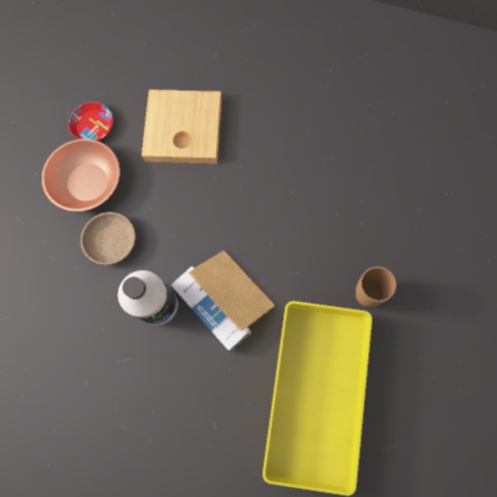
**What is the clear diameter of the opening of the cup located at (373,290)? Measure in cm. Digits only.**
4.9

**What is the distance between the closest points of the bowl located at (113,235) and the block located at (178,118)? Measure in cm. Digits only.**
11.1

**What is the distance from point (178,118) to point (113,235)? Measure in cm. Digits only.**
23.4

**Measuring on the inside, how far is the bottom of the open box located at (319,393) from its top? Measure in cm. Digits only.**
4.8

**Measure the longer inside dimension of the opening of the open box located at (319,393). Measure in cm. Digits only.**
25.6

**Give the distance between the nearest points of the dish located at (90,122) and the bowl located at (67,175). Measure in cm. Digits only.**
1.3

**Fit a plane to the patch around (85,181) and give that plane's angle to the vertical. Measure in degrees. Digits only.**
90

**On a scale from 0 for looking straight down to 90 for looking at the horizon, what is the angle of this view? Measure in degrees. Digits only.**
16

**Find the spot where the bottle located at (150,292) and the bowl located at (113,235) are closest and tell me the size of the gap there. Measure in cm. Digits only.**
5.7

